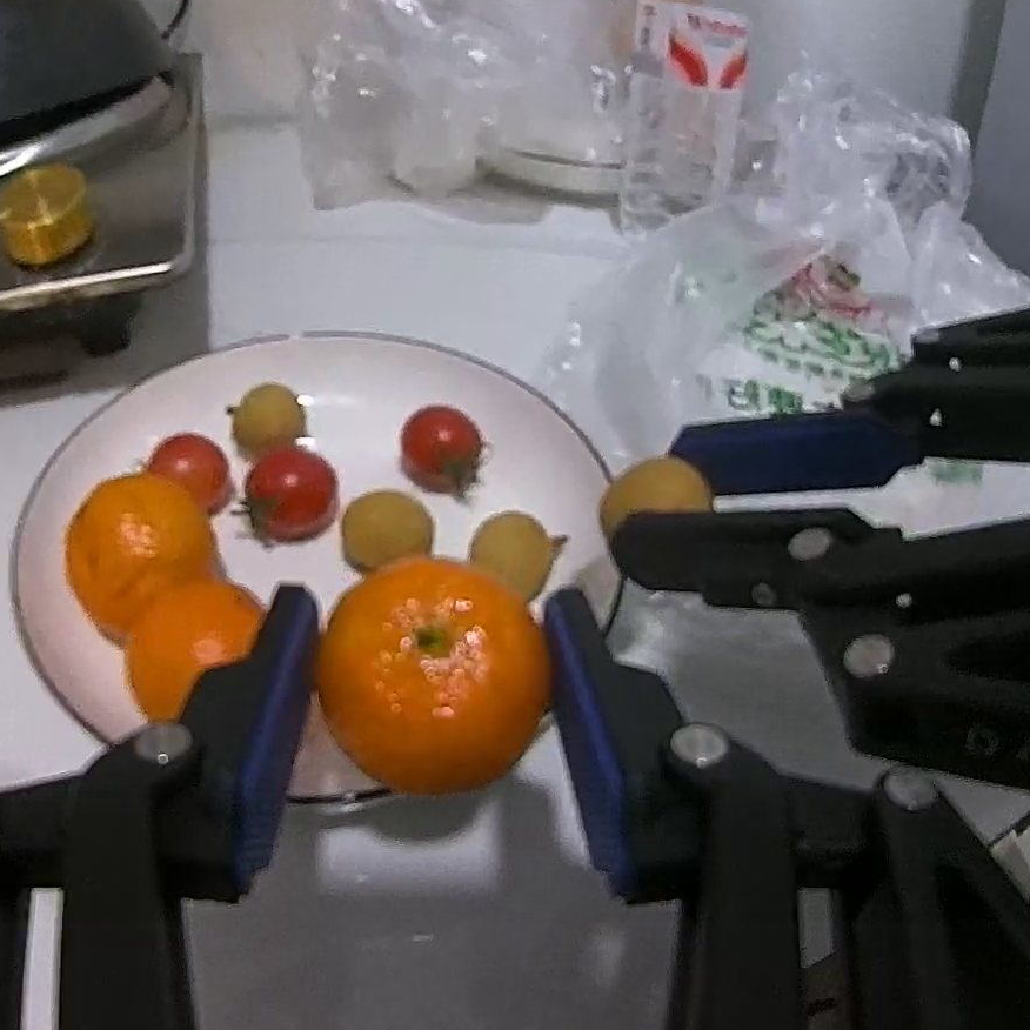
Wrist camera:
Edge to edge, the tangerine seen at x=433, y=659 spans 37 millimeters.
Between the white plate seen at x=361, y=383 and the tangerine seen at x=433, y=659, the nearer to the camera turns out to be the tangerine.
